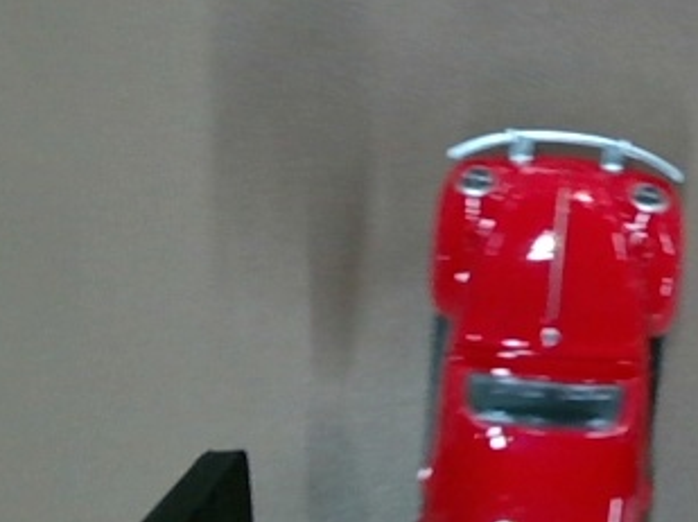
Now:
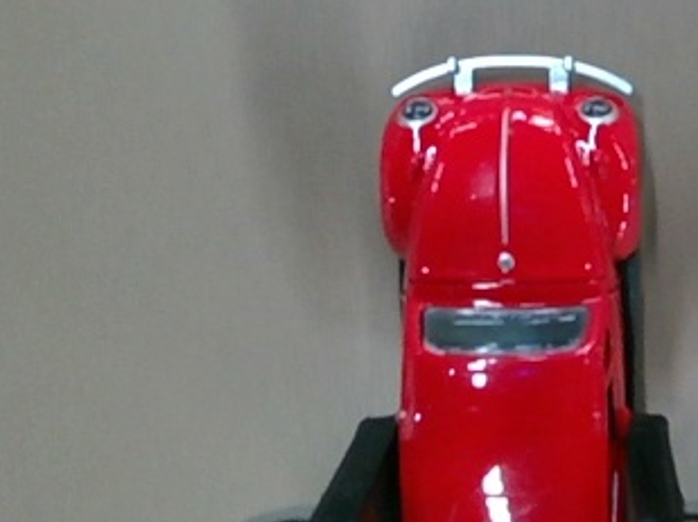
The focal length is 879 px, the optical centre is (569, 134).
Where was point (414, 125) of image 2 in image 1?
[472, 193]
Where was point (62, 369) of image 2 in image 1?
[81, 372]
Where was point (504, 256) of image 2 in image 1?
[550, 331]
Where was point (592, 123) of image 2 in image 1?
[643, 209]
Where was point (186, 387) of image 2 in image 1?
[203, 405]
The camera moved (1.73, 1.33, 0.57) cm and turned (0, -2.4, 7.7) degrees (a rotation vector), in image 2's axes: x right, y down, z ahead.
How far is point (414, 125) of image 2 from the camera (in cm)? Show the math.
Same point in image 1: (472, 193)
Lens distortion: small
With the camera's turn undone = (472, 193) rotated by (0, 2.4, -7.7) degrees = (518, 203)
Shift in x = 518 - 414 = 104 px
Pixels from centre = 518 - 569 = -51 px
Depth = (focal length · move right - pixels from centre · move ahead) / shift = (879 · 1.73 - (-51) · 0.57) / 104 = (1520.67 - (-29.07)) / 104 = 1549.74 / 104 = 14.9 cm
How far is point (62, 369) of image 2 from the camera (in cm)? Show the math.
Same point in image 1: (81, 372)
Lens distortion: small
With the camera's turn undone = (81, 372) rotated by (0, 2.4, -7.7) degrees = (163, 426)
Shift in x = 163 - 62 = 101 px
Pixels from centre = 163 - 569 = -406 px
Depth = (focal length · move right - pixels from centre · move ahead) / shift = (879 · 1.73 - (-406) · 0.57) / 101 = (1520.67 - (-231.42)) / 101 = 1752.09 / 101 = 17.3 cm
